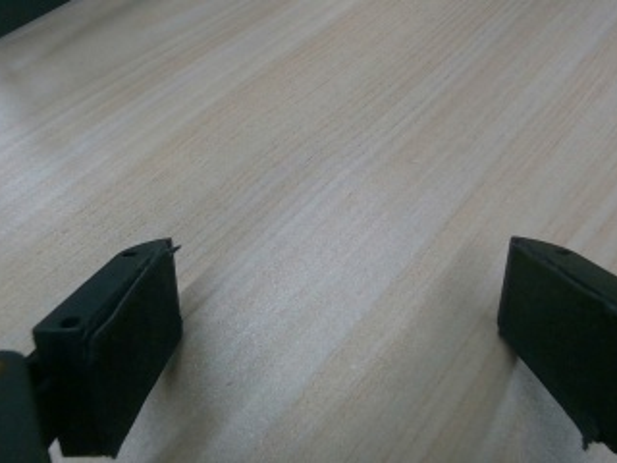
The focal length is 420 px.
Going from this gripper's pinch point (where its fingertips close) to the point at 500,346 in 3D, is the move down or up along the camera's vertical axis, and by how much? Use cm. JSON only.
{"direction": "down", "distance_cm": 2.0}

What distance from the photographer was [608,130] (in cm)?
13.5

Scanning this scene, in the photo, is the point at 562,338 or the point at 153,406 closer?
the point at 562,338

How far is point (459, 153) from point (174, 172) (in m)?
0.088

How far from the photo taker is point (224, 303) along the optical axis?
106mm

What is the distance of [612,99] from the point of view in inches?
5.59

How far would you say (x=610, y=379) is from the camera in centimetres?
6.3

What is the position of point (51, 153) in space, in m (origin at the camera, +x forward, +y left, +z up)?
(0.129, 0.080, 0.024)

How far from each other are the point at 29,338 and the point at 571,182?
15.5 centimetres

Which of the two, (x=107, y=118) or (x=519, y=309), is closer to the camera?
(x=519, y=309)

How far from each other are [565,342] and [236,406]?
68 millimetres

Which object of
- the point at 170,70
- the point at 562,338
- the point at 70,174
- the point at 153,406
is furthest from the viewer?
the point at 170,70

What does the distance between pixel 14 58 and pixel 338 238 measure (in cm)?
13.6

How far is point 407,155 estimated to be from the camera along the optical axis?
0.425 feet

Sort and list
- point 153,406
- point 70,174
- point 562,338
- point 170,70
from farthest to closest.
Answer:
1. point 170,70
2. point 70,174
3. point 153,406
4. point 562,338

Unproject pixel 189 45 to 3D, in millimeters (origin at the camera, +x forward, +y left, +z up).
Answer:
(154, 44, 69)

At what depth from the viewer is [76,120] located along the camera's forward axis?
0.135m

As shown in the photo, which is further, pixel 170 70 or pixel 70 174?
pixel 170 70

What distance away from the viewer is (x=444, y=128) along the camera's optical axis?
0.135 m

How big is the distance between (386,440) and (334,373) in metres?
0.018

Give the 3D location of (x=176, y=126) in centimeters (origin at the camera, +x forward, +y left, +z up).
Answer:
(13.5, 4.3, 3.4)

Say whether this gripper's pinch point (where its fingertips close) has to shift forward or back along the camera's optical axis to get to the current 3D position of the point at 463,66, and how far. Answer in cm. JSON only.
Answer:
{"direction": "forward", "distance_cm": 3.6}

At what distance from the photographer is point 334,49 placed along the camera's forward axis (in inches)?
6.03

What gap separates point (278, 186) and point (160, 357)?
0.059 metres

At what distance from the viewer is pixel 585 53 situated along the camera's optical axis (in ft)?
0.503

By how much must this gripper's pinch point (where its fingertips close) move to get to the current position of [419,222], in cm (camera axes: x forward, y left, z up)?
(0.4, -2.2, 1.0)

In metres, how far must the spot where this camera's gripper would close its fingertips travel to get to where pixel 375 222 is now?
0.014
